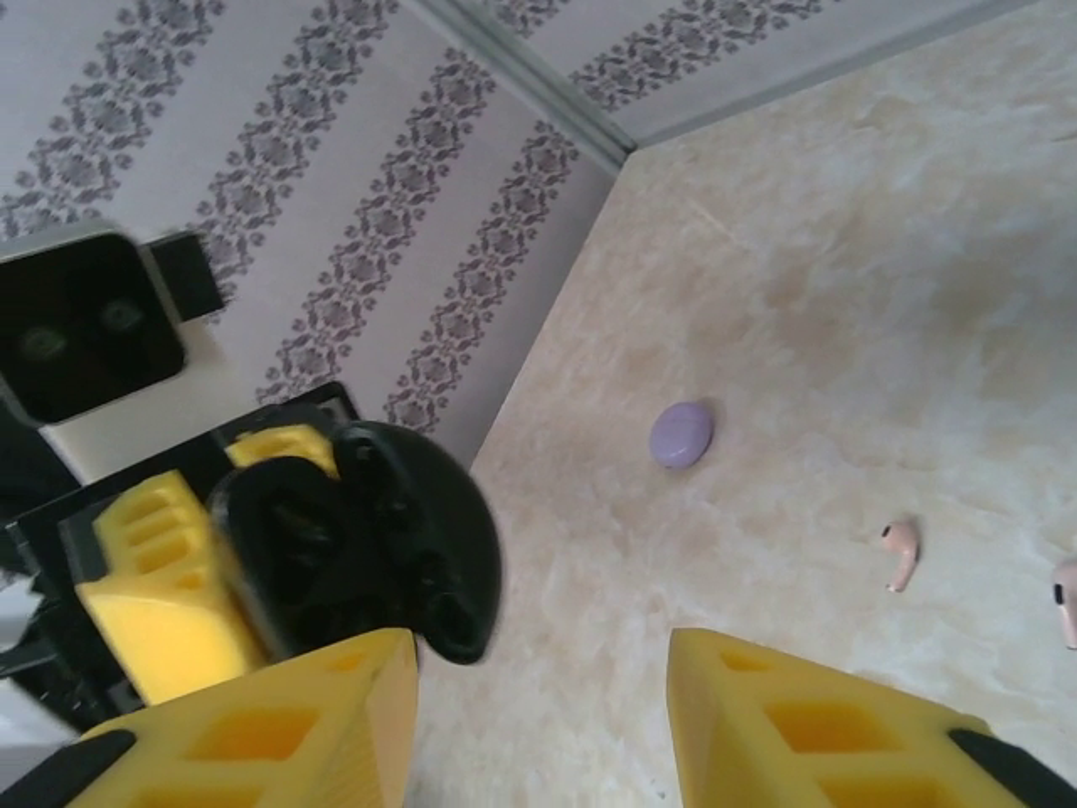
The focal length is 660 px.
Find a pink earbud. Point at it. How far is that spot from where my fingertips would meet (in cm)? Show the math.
Where the fingertips would meet: pixel (543, 661), depth ≈ 9.3 cm
Pink earbud: pixel (899, 534), depth ≈ 31.3 cm
Ahead = object depth − fingertip depth = 31.3 − 9.3 = 22.0 cm
Right of the fingertips ≈ 17.1 cm
Down from the fingertips ≈ 2.3 cm
Distance = √(ahead² + right² + down²) = √(22.0² + 17.1² + 2.3²) = 28.0 cm
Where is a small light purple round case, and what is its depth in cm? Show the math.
Position in the image: (682, 433)
Opposite edges: (682, 403), (682, 467)
Size in pixels = 467 − 403 = 64 px
True size ≈ 4.7 cm
Depth = focal length × true size ÷ size in pixels = 660 × 4.7 ÷ 64 = 48.5 cm
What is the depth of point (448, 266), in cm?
79.3
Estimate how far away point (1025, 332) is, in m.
0.319
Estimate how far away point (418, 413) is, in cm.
80.1
